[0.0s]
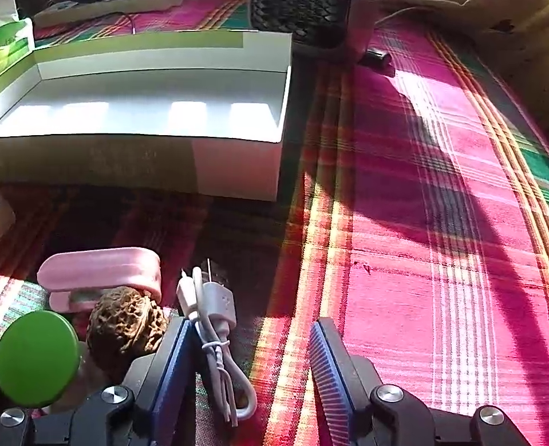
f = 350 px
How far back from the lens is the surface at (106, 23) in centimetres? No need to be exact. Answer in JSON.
{"value_cm": 38}
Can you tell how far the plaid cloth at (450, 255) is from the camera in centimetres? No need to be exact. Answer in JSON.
{"value_cm": 16}
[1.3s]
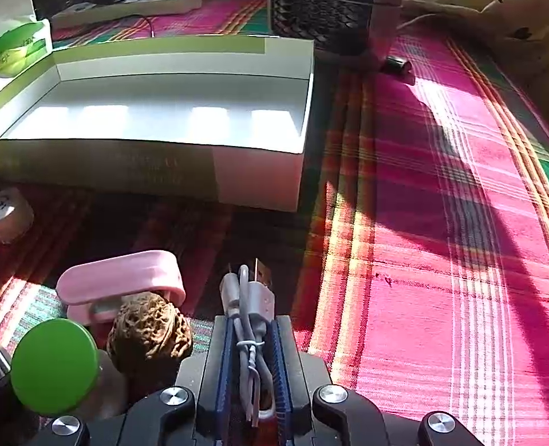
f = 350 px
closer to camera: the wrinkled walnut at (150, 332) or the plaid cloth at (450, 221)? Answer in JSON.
{"value": "wrinkled walnut"}
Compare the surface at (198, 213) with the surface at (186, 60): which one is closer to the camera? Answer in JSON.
{"value": "surface at (198, 213)"}
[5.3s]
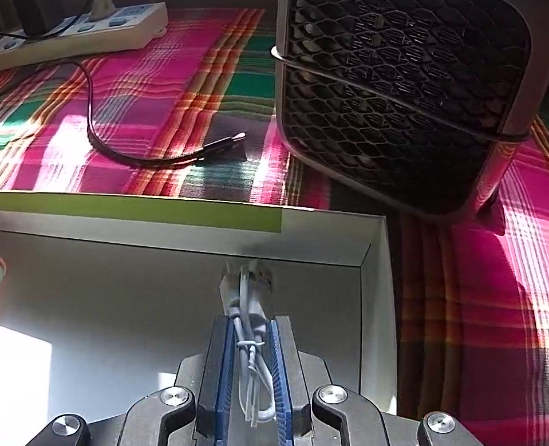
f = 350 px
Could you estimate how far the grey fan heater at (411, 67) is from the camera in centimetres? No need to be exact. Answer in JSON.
{"value_cm": 11}
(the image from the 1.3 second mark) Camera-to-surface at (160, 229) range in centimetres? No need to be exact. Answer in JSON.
{"value_cm": 16}
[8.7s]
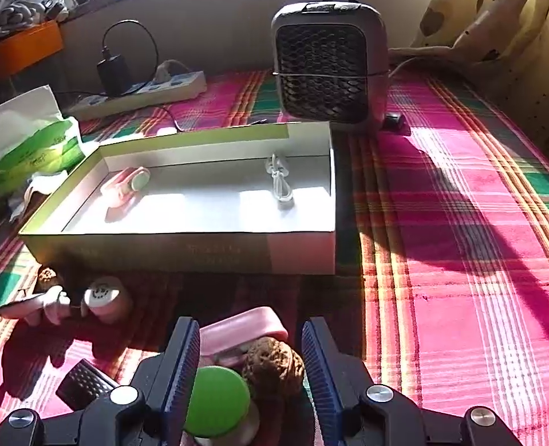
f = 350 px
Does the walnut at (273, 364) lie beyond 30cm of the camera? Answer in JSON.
{"value": false}
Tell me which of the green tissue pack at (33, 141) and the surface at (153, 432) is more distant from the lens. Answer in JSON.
{"value": "green tissue pack at (33, 141)"}
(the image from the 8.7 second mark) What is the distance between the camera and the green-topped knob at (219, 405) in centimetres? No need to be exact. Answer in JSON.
{"value_cm": 13}
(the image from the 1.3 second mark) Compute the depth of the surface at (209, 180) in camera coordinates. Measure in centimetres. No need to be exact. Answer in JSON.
{"value_cm": 16}
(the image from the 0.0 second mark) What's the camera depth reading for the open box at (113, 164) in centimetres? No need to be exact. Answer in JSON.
{"value_cm": 16}
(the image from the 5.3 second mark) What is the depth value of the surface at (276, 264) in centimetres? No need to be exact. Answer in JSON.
{"value_cm": 15}
